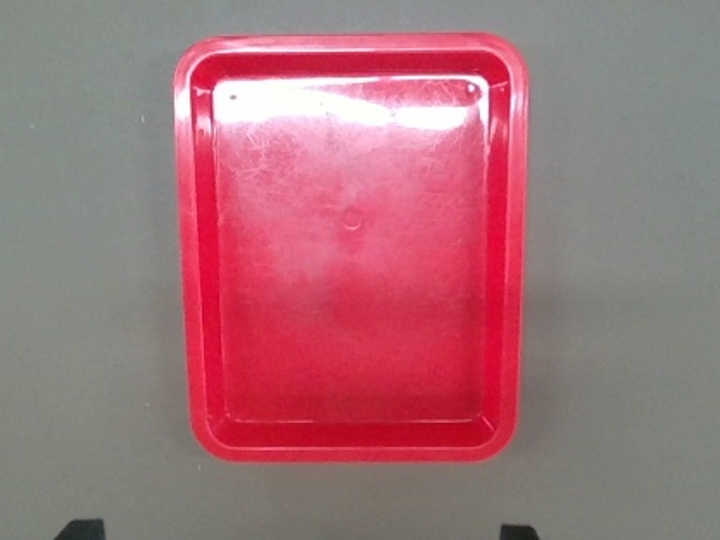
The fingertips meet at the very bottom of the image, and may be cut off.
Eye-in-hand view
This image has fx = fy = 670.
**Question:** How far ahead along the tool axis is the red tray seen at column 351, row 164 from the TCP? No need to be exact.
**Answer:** The red tray seen at column 351, row 164: 15 inches.

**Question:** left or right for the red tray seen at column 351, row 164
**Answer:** Pretty sure it's right.

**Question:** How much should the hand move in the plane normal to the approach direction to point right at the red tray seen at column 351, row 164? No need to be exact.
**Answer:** Go 1 inch right and 5 inches up.

